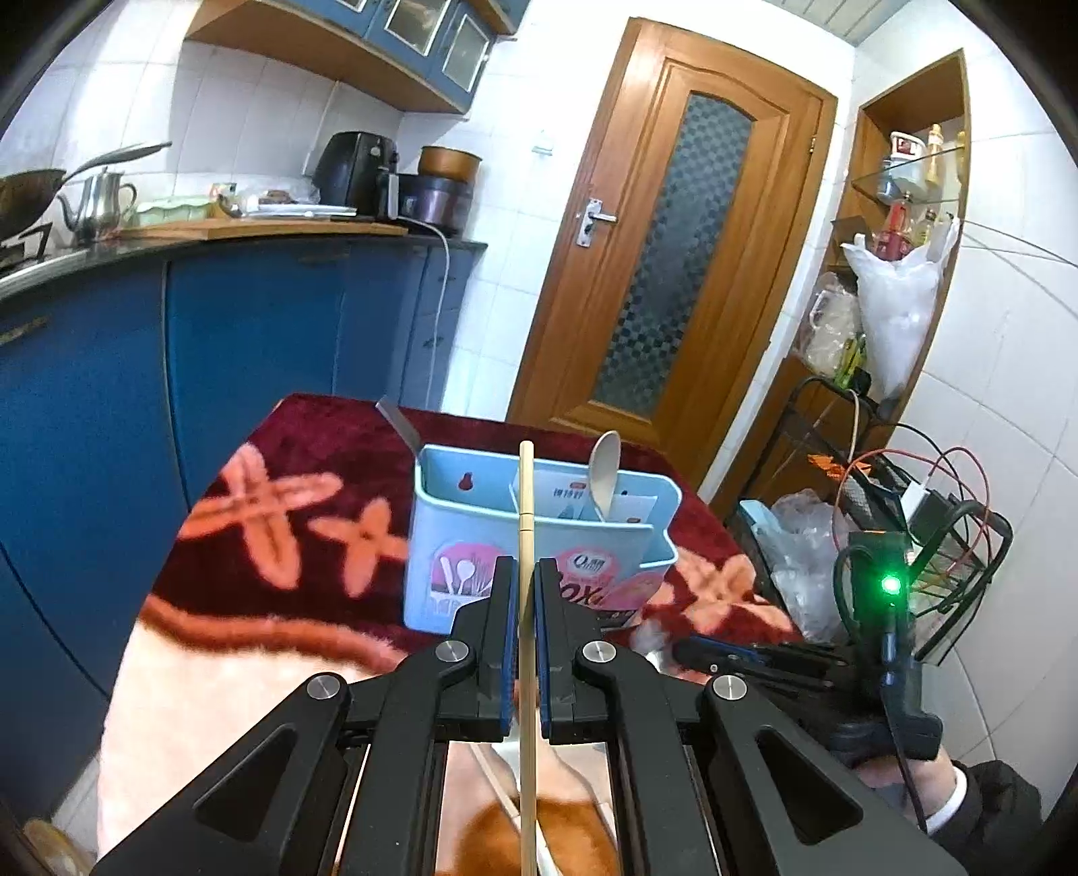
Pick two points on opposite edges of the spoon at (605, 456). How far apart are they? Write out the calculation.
Physical size ≈ 5.5 cm
Opposite edges: (596, 506), (610, 430)
Size in the image = sqrt((610 - 596)^2 + (506 - 430)^2) = 77 px
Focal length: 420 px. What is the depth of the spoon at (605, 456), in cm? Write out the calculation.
Depth = focal length * physical size / size in the image = 420 * 5.5 / 77 = 30.0 cm
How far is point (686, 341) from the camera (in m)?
1.40
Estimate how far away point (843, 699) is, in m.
0.12
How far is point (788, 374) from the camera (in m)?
1.17
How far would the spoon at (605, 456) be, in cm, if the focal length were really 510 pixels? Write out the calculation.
Depth = focal length * physical size / size in the image = 510 * 5.5 / 77 = 36.4 cm
